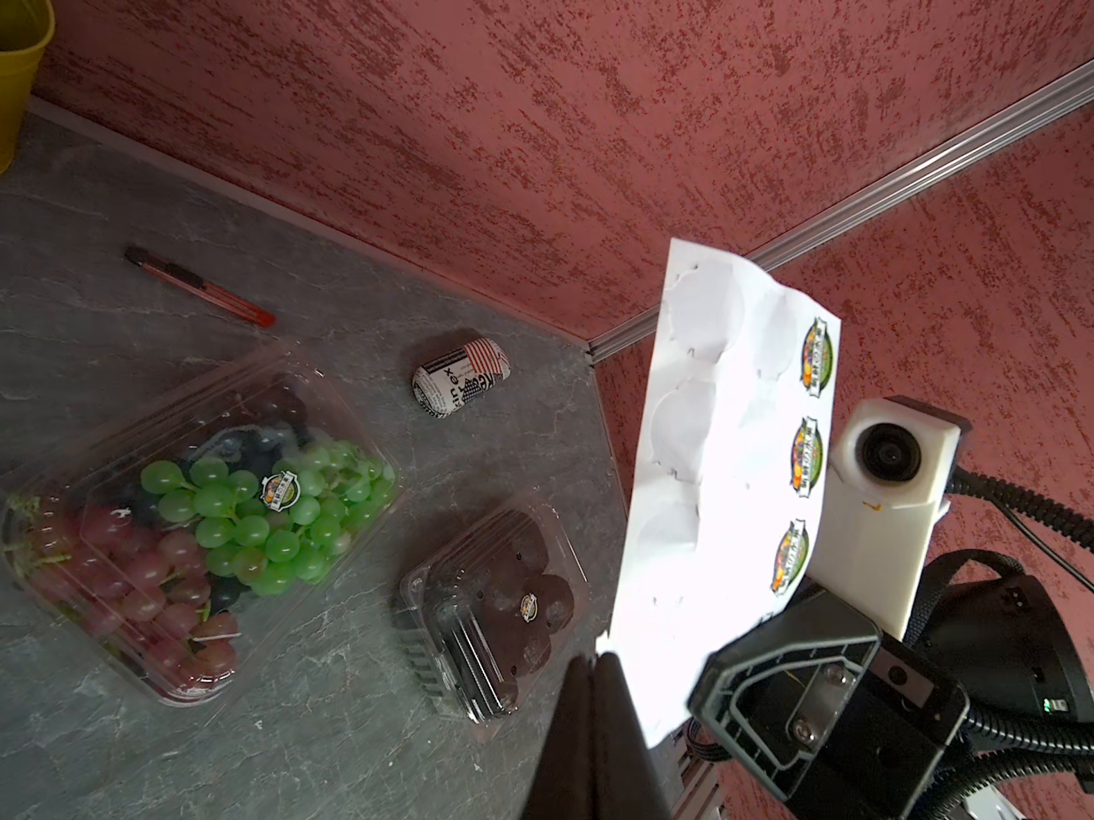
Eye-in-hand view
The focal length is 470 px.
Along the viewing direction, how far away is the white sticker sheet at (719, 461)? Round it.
~12 cm
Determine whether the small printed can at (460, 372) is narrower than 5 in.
yep
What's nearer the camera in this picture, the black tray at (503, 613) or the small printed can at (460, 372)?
the black tray
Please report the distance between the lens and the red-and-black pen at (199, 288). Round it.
~38 cm
